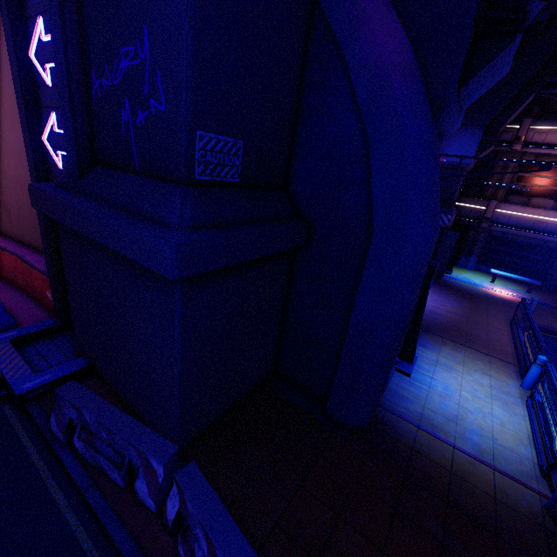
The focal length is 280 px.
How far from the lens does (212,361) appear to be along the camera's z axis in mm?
4844

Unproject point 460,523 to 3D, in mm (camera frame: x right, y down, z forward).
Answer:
(2930, 3943, 4503)

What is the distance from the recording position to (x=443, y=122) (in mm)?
6223

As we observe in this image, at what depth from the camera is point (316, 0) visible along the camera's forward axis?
4.59 meters

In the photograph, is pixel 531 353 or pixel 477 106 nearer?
pixel 531 353

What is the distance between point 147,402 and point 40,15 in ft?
23.1

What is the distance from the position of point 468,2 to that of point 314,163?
3600 millimetres

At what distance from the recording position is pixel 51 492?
428cm

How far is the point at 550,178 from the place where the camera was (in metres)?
16.8

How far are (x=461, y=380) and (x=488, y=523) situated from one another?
3.99m

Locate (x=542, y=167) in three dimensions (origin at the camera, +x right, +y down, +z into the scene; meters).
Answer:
(5.33, -2.25, 5.64)

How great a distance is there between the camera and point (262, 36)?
4022 mm

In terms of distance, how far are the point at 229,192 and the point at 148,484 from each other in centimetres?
444

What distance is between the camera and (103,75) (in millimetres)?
4295

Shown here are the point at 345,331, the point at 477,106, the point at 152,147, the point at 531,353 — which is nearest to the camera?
the point at 152,147

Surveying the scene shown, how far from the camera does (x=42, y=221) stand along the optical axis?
651 centimetres

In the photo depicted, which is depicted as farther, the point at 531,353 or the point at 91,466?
the point at 531,353

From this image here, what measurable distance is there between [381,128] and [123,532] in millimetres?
6795

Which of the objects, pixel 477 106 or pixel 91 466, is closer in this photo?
pixel 91 466

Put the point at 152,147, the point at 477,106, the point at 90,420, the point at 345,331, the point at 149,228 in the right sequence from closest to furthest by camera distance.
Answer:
the point at 149,228
the point at 152,147
the point at 90,420
the point at 345,331
the point at 477,106

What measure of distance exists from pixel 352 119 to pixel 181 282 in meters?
3.85

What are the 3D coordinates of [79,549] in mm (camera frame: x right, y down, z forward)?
(-2671, 3626, 3739)

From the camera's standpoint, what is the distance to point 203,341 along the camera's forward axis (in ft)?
14.7
